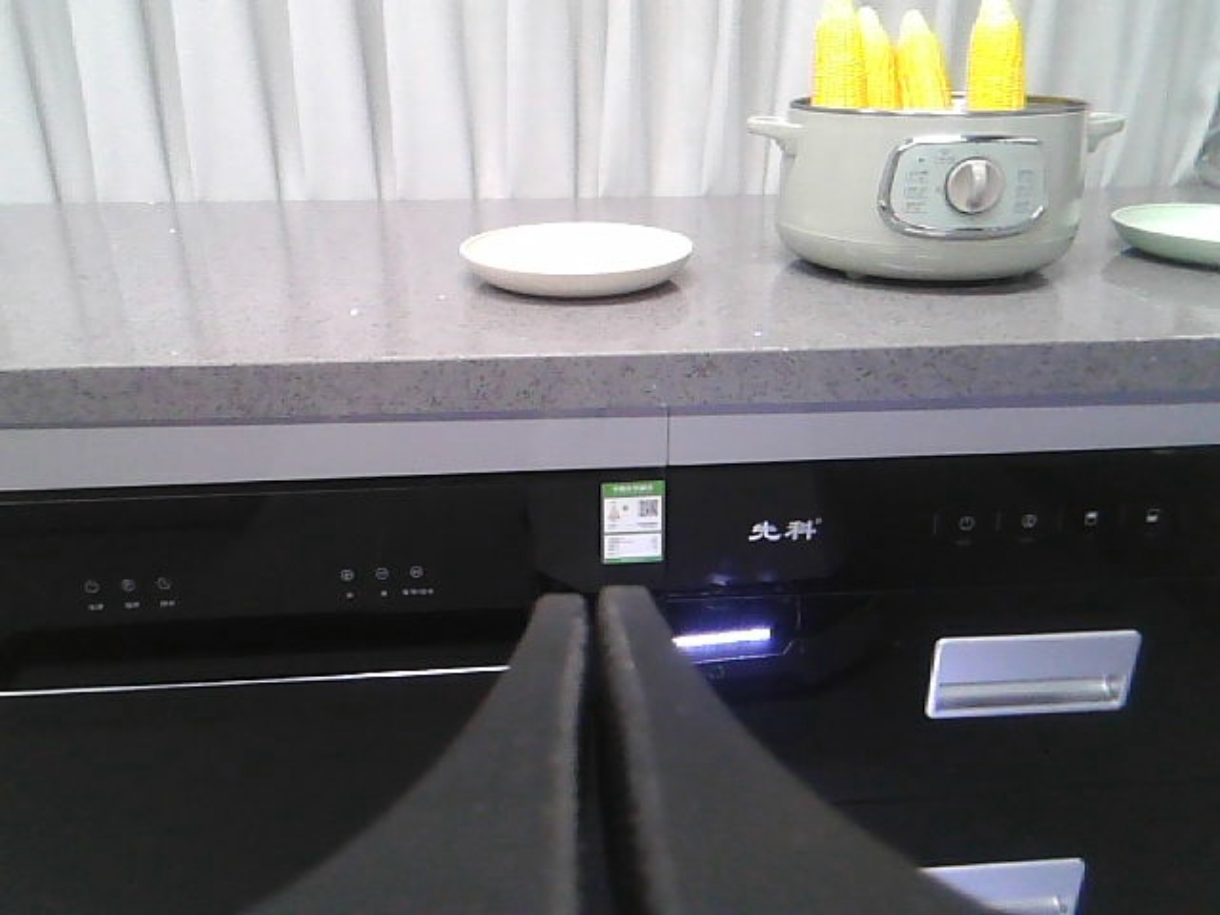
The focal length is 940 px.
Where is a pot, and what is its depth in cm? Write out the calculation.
Pixel: (904, 195)
Opposite edges: (935, 112), (937, 280)
Apparent span = sqrt((937 - 935)^2 + (280 - 112)^2) = 168 px
Actual span: about 12.4 cm
Depth = focal length * actual span / apparent span = 940 * 12.4 / 168 = 69.4 cm
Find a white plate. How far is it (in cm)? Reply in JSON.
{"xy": [1163, 233], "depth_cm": 80.7}
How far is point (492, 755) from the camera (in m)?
0.080
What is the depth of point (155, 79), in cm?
112.5
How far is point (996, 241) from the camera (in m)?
0.709
